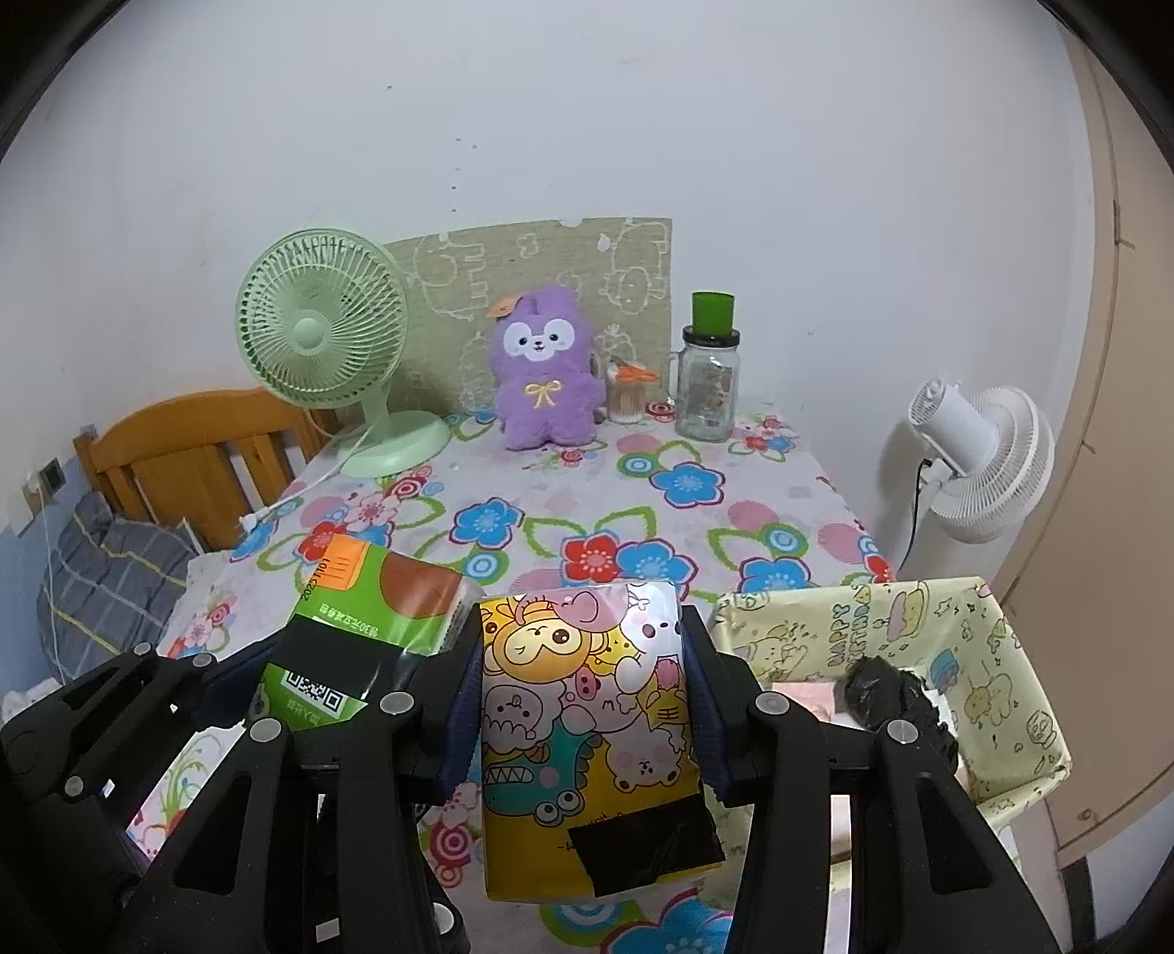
[request] Suppose the image were accidentally flipped horizontally. Would the green fan at <320, 306> then show up to the left or right of the yellow cartoon tissue pack at <593, 803>?
[reply] right
[request] If the yellow cartoon tissue pack at <593, 803> and the green fan at <320, 306> traded places in a tray, with the green fan at <320, 306> moving to where the yellow cartoon tissue pack at <593, 803> is, which way in the image would the green fan at <320, 306> move, left or right?
[reply] right
[request] Which side of the frame, left or right, is free of the cartoon-print box at <943, 630>?
[reply] left
